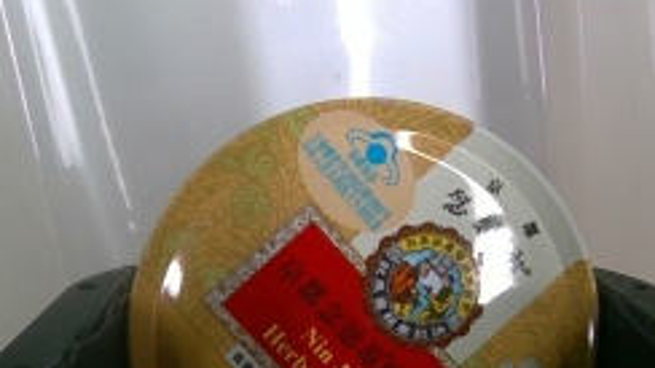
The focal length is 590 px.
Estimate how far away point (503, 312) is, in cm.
8.1
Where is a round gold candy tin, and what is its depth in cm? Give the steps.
Pixel: (366, 302)
Edges: (132, 331), (591, 331)
Span in the image = 591 - 132 = 459 px
True span ~ 6.5 cm
Distance from the camera = focal length * true span / span in the image = 590 * 6.5 / 459 = 8.4 cm
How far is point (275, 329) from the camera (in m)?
0.08
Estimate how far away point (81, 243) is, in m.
0.17
